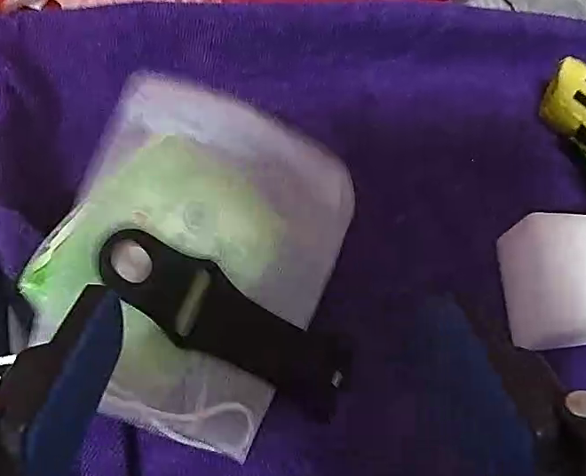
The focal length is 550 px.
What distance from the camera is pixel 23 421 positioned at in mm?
71

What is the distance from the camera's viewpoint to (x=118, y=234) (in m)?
0.15

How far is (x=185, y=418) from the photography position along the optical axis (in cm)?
15.5

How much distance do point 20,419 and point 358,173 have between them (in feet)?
0.57

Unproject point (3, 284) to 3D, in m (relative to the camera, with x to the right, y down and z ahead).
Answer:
(-0.086, 0.017, 0.147)

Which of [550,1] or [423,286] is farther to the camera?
[550,1]

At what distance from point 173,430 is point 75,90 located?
12.7 centimetres

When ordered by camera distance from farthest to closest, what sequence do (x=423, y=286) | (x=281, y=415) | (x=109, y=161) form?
(x=423, y=286) → (x=281, y=415) → (x=109, y=161)

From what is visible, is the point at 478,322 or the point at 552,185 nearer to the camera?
the point at 478,322

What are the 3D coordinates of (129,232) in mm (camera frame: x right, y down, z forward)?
(-46, -1, 151)

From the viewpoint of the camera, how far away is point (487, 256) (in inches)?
8.63

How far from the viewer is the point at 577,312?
18.3cm

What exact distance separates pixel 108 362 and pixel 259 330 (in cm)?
7.4

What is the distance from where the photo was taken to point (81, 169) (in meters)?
0.19

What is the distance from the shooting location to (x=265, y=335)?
6.79 inches

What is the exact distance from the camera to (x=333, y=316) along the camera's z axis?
0.19 meters

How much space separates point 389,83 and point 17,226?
171mm
